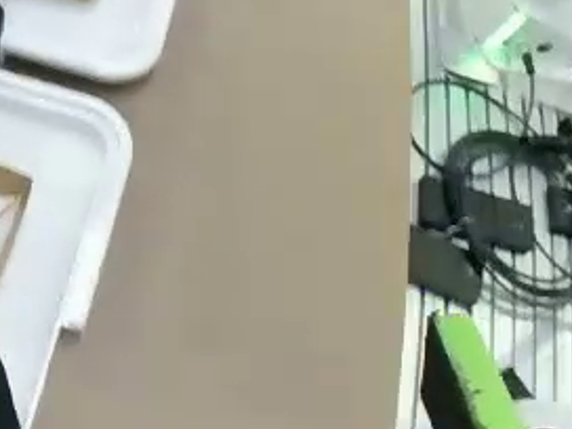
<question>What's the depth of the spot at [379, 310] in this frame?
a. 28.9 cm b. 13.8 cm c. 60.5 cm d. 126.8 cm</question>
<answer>c</answer>
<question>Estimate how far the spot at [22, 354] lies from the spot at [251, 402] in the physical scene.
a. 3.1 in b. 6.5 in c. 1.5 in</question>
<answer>b</answer>
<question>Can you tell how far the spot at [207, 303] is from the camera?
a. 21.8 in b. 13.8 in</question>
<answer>a</answer>
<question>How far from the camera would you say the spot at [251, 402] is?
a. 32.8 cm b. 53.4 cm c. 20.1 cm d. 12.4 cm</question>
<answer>b</answer>
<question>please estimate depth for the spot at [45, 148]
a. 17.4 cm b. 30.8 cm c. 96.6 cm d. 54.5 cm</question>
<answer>d</answer>
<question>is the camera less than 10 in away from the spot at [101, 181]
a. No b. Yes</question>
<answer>a</answer>
